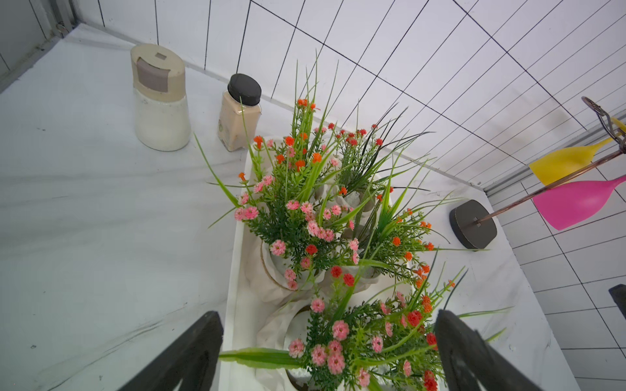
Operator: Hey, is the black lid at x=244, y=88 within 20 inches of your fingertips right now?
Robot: yes
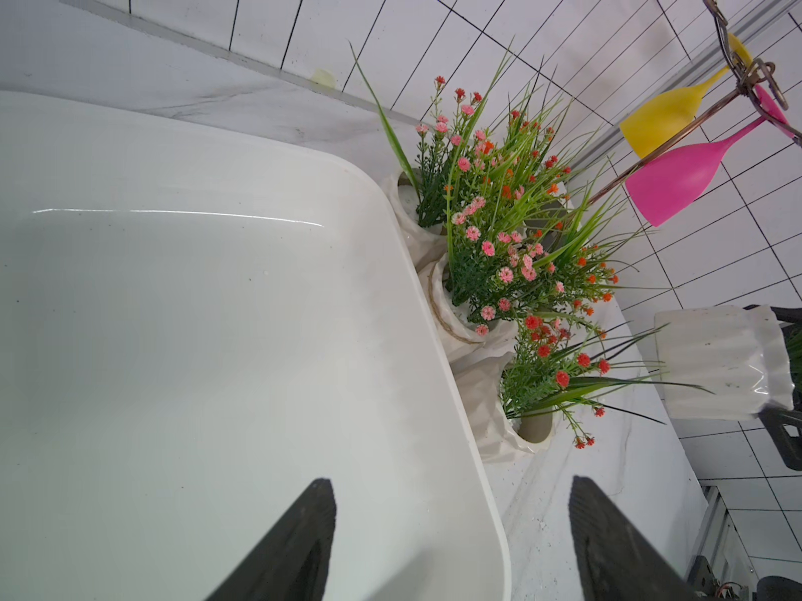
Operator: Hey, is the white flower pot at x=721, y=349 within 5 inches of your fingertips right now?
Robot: no
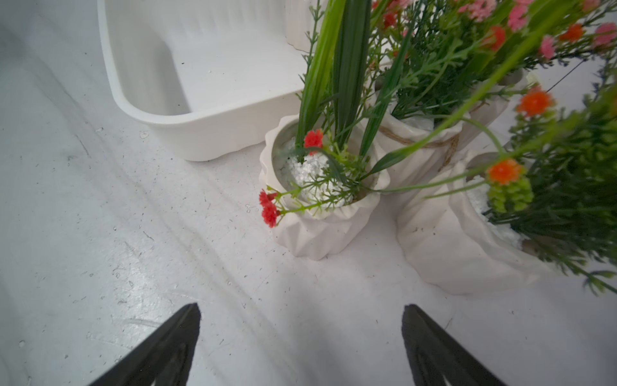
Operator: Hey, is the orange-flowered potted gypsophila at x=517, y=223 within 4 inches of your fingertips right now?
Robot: no
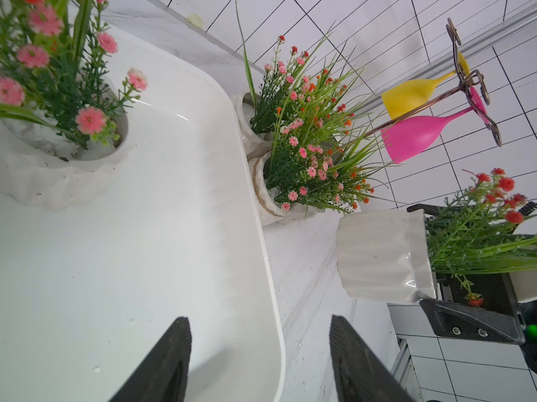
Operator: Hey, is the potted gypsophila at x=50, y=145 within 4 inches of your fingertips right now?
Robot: no
